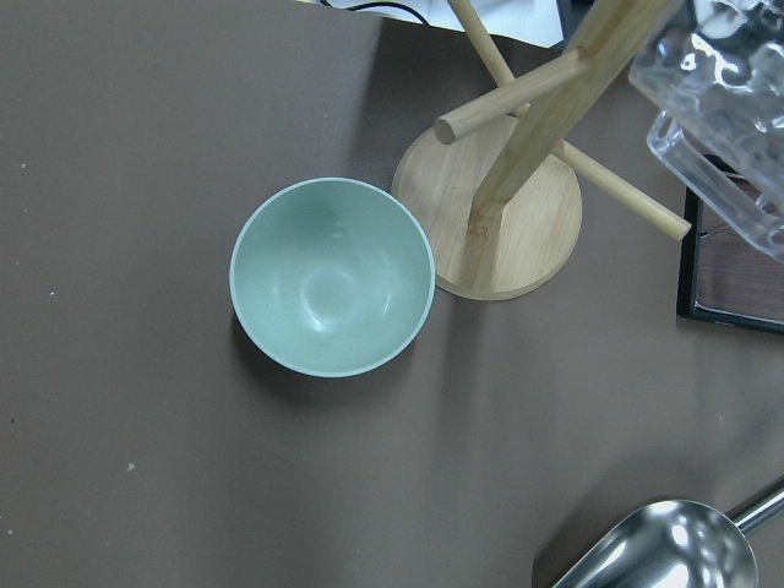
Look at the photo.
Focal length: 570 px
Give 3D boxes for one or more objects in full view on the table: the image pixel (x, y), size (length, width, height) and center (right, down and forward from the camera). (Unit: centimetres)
1. light green bowl: [330, 277]; [13.0, 13.0, 5.3]; [-4.1, -1.0, 40.2] cm

